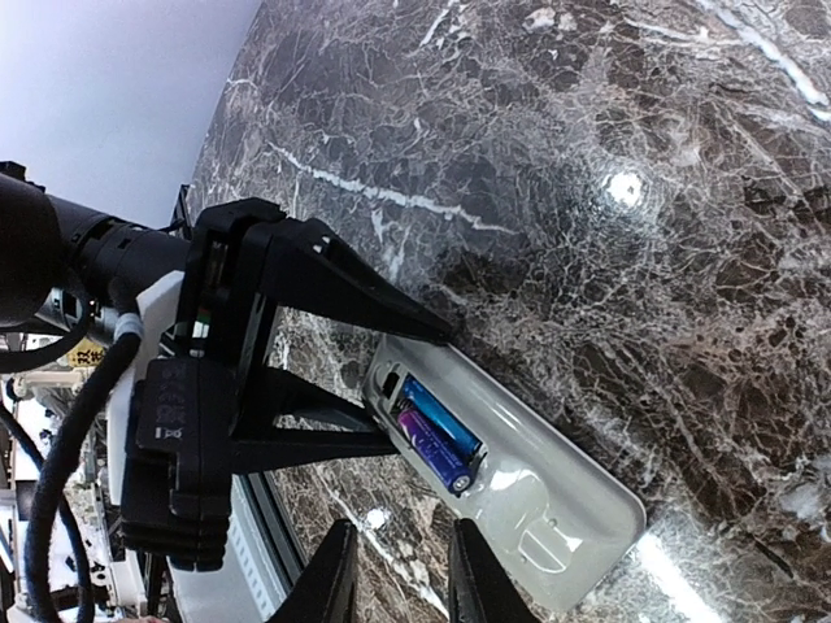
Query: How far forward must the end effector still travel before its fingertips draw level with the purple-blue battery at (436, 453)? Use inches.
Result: About 2.2 in
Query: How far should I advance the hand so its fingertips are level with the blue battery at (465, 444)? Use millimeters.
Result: About 52 mm
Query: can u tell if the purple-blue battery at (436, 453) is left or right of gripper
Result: Right
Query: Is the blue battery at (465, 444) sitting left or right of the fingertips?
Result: Right
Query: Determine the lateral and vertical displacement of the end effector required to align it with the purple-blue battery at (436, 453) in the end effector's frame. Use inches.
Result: Right 0.5 in / down 1.0 in
